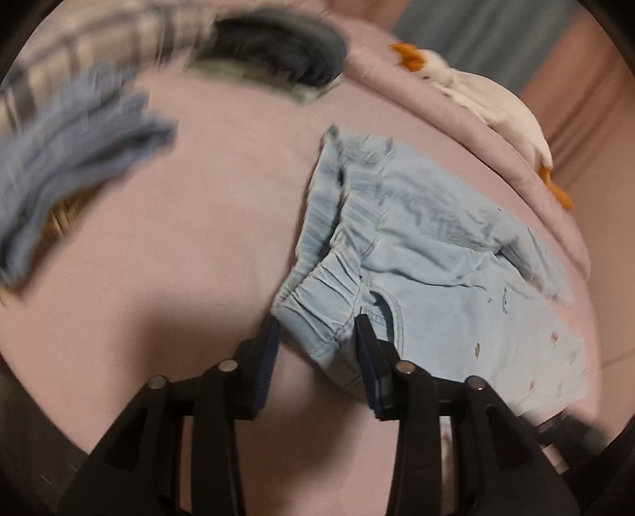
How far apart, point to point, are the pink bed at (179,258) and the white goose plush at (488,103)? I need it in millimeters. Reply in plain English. The white goose plush at (488,103) lies at a distance from the pink bed at (179,258) of about 813 millimeters.
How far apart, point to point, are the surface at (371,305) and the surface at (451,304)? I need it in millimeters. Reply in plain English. The surface at (451,304) lies at a distance from the surface at (371,305) of about 79 millimeters.
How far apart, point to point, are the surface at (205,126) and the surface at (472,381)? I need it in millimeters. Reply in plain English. The surface at (472,381) lies at a distance from the surface at (205,126) of about 300 millimeters.
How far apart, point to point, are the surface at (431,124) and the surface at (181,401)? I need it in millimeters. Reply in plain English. The surface at (181,401) lies at a distance from the surface at (431,124) of about 565 millimeters.
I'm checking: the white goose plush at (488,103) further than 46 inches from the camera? No.
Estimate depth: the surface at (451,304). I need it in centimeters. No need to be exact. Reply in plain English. The depth of the surface at (451,304) is 18 centimeters.
